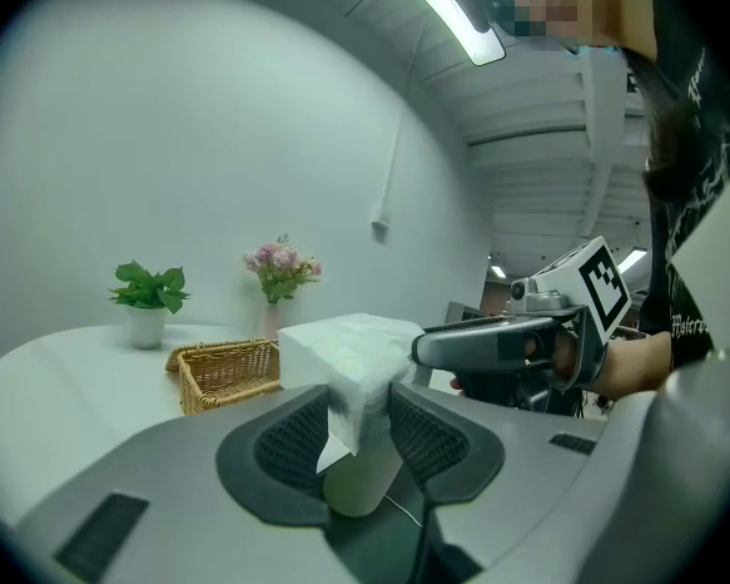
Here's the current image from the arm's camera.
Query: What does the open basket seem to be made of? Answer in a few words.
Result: Woven wicker or rattan
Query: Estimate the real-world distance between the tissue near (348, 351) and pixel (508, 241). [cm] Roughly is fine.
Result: 420
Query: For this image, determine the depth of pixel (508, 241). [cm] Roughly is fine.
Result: 310
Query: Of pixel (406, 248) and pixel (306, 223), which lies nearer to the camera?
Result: pixel (306, 223)
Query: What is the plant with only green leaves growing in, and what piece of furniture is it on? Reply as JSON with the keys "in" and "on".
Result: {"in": "white pot", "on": "white table"}
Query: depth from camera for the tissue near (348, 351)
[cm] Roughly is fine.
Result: 12
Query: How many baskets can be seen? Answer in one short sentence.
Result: There is one basket.
